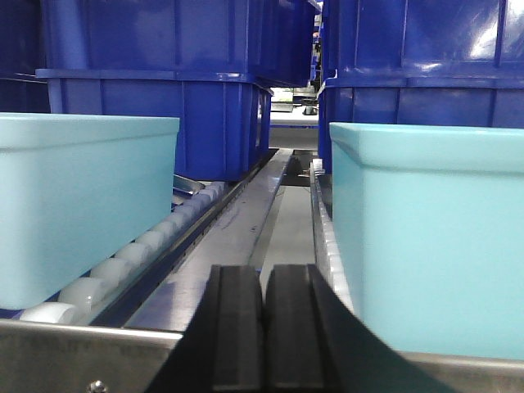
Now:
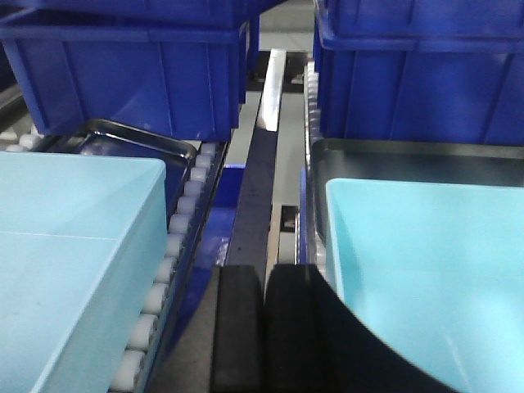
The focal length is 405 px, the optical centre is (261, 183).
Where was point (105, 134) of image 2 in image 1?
hidden
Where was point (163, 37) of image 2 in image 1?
[187, 76]
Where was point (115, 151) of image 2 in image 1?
hidden
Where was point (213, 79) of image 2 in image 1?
[227, 115]
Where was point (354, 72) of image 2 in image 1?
[355, 109]
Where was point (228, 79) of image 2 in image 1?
[241, 116]
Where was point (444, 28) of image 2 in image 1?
[432, 70]
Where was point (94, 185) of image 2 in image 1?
hidden
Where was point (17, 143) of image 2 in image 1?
hidden
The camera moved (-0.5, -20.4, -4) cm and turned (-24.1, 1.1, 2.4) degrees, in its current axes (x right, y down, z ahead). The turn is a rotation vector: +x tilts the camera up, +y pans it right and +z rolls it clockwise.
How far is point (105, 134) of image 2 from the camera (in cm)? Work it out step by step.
Same point in image 1: hidden, so can't triangulate
Depth by eye ≈ 63.0 cm
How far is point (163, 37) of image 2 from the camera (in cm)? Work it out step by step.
Same point in image 1: (187, 76)
Lens distortion: small
With the camera's turn undone = (187, 76) rotated by (24.1, -1.1, -2.4) degrees = (150, -140)
Parallax in y = -140 - 37 = -177 px
Pixels from centre = -140 - 183 = -323 px
Depth = (focal length * move down - pixels from centre * move ahead) / parallax = (405 * (-20.4) - (-323) * (-4)) / (-177) = (-8262 - 1292) / (-177) = -9554 / (-177) = 54.0 cm
